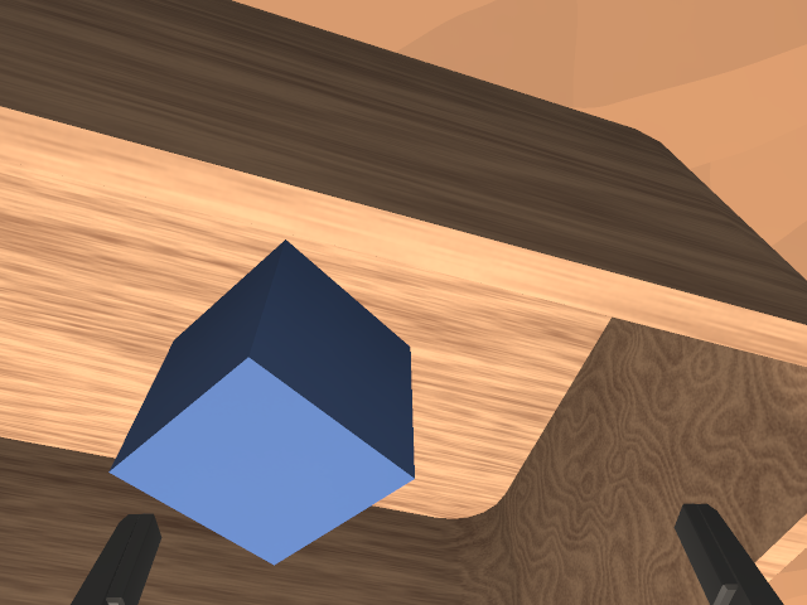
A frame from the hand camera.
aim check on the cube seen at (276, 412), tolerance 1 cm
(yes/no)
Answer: No.
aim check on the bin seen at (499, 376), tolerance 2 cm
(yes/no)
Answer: No.
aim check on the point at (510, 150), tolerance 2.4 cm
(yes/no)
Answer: No.
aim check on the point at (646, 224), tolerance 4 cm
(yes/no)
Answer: No.
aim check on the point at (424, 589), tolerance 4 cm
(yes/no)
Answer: No.
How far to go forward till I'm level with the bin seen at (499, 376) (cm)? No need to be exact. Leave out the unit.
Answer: 6
